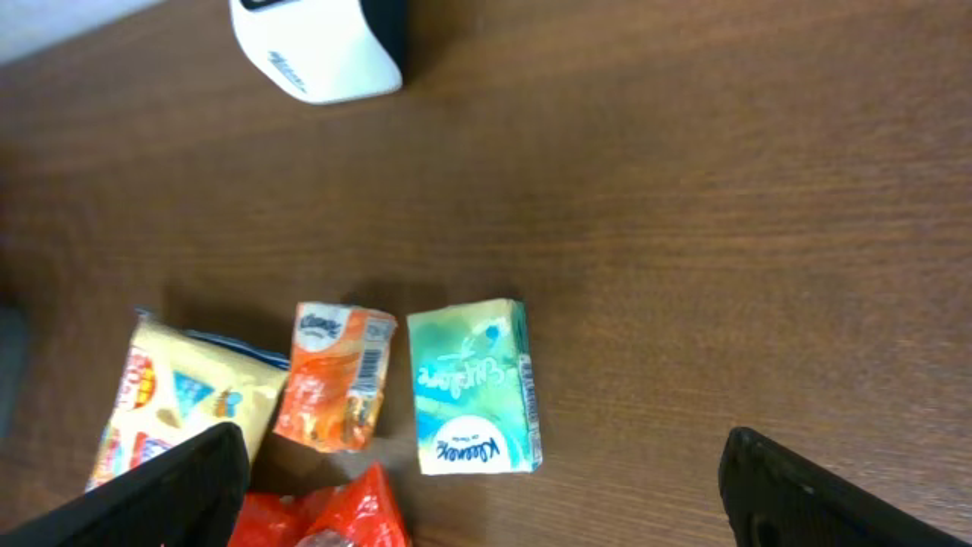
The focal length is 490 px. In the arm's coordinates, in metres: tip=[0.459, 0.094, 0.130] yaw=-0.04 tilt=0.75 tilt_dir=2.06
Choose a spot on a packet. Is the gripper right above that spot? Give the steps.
Packet: at (477, 424)
Going straight down, the gripper lands at: (615, 408)
Offset right in the picture ≈ -0.053 m
Offset up in the picture ≈ -0.006 m
Picture right, in the arm's axes = (cos(yaw), sin(yaw)) = (cos(-0.04), sin(-0.04)) = (0.999, -0.040)
Picture up, in the arm's axes = (-sin(yaw), cos(yaw)) = (0.040, 0.999)
Move = offset right × picture right + offset up × picture up = -0.053 × (0.999, -0.040) + (-0.006) × (0.040, 0.999) = (-0.053, -0.004) m
Goal = tip + move = (0.459, 0.094) + (-0.053, -0.004) = (0.406, 0.090) m
Distance to move = √((-0.053)² + (-0.004)²) = 0.053 m
Lined up (within 0.02 m)? 0.053 ≥ 0.02, so no
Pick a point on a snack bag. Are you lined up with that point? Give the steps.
Snack bag: at (342, 335)
Going straight down, the gripper lands at: (615, 408)
Offset right in the picture ≈ -0.126 m
Offset up in the picture ≈ 0.033 m
Picture right, in the arm's axes = (cos(yaw), sin(yaw)) = (cos(-0.04), sin(-0.04)) = (0.999, -0.040)
Picture up, in the arm's axes = (-sin(yaw), cos(yaw)) = (0.040, 0.999)
Move = offset right × picture right + offset up × picture up = -0.126 × (0.999, -0.040) + 0.033 × (0.040, 0.999) = (-0.125, 0.038) m
Goal = tip + move = (0.459, 0.094) + (-0.125, 0.038) = (0.334, 0.132) m
Distance to move = √((-0.125)² + 0.038²) = 0.131 m
Lined up (within 0.02 m)? 0.131 ≥ 0.02, so no
